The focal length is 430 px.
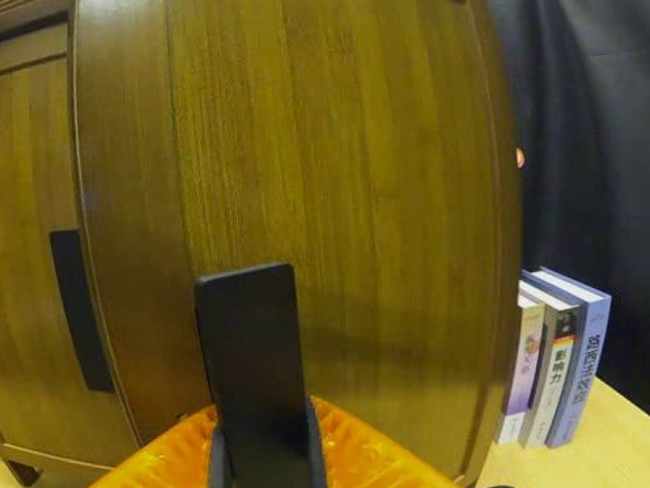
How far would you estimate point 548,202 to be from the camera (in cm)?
77.6

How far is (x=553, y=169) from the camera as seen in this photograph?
2.482ft

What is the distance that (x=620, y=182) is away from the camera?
0.686m

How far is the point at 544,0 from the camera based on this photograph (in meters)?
0.680

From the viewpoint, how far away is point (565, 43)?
0.685 metres

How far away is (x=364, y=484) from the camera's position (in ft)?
0.317

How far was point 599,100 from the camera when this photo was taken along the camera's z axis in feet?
2.221

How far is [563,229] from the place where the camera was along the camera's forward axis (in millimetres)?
773

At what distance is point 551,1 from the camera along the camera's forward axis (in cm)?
67.4
